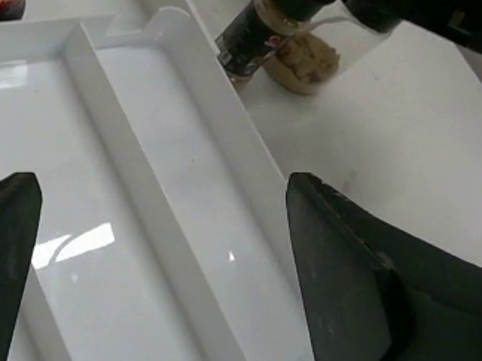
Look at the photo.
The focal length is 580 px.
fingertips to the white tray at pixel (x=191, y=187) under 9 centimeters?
No
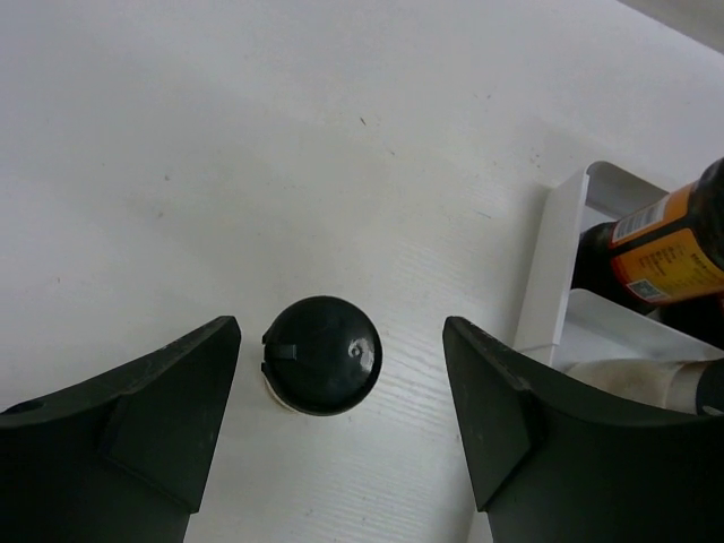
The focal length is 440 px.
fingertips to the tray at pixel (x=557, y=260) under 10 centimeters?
No
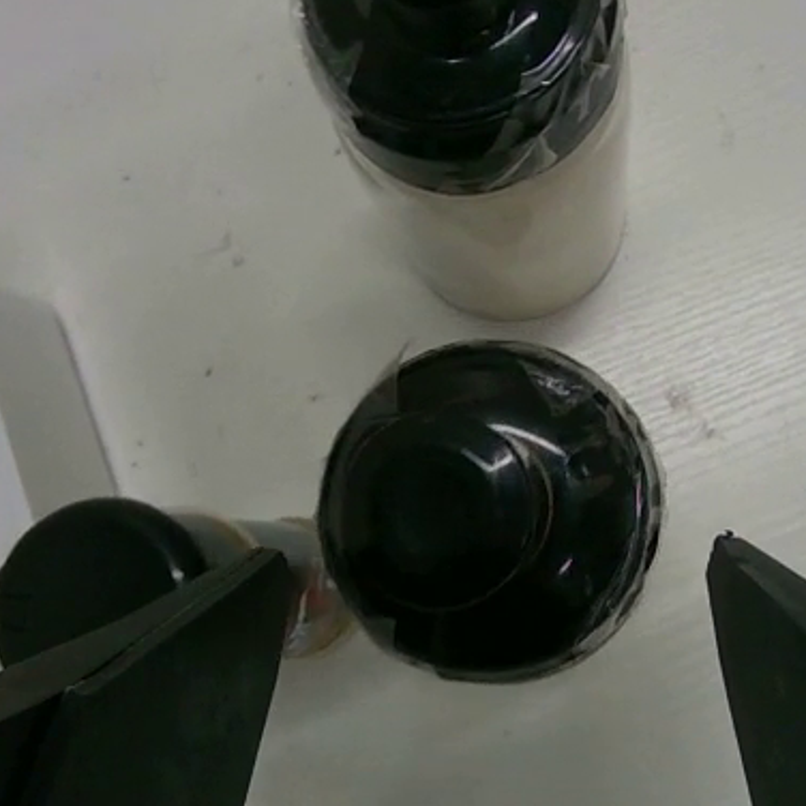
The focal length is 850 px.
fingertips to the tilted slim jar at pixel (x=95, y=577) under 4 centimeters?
No
